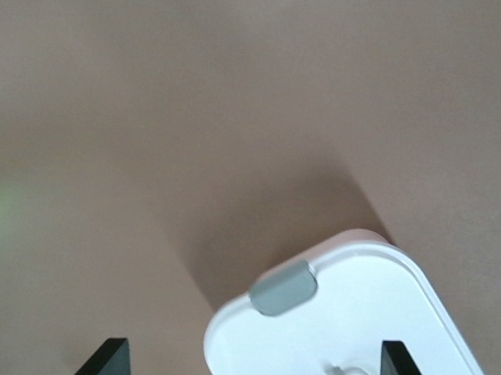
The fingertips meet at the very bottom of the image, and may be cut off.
> In this wrist-cam shot, is the lid seen at (390,296) on the left or the right side of the fingers?
1) left 2) right
2
> How much does the wrist need to advance for the fingertips to be even with the lid seen at (390,296)?
1) 74.6 centimetres 2) 21.8 centimetres 3) 40.3 centimetres 4) 11.7 centimetres
2
